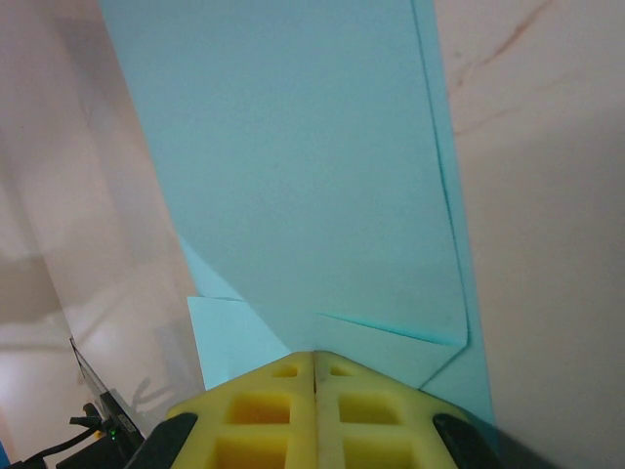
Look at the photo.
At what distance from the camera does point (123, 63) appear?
approximately 12.4 centimeters

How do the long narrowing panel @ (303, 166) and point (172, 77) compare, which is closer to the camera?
the long narrowing panel @ (303, 166)

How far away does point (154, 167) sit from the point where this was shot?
approximately 13.0 centimeters

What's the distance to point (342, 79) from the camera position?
approximately 6.3 centimeters

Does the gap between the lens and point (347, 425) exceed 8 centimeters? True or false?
false

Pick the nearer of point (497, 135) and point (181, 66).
point (497, 135)

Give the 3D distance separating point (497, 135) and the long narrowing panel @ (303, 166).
approximately 3.8 centimeters

